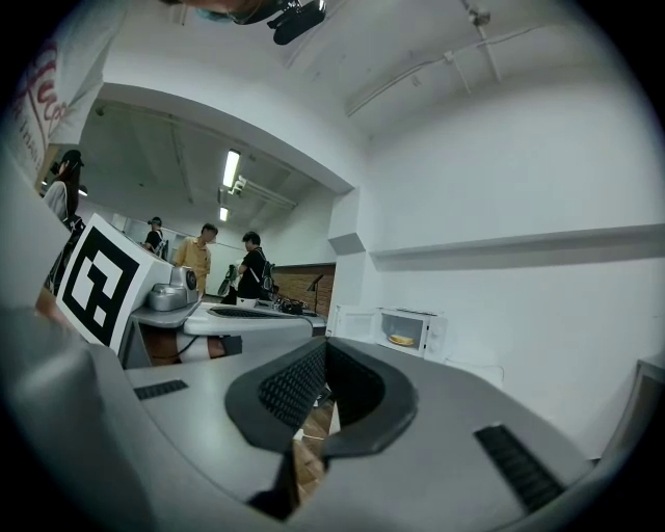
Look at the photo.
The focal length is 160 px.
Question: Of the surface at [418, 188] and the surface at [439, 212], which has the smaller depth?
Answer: The surface at [439, 212]

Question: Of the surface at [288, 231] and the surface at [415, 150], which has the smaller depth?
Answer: The surface at [415, 150]

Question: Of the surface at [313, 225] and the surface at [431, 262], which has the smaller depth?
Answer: The surface at [431, 262]

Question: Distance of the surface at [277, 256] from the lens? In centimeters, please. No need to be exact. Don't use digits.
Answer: Three hundred fifty-two centimetres

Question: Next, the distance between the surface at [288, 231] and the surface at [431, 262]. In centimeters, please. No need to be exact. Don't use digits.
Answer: Two hundred ninety-six centimetres

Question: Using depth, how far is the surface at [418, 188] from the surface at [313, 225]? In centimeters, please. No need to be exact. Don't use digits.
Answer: One hundred seventy-four centimetres

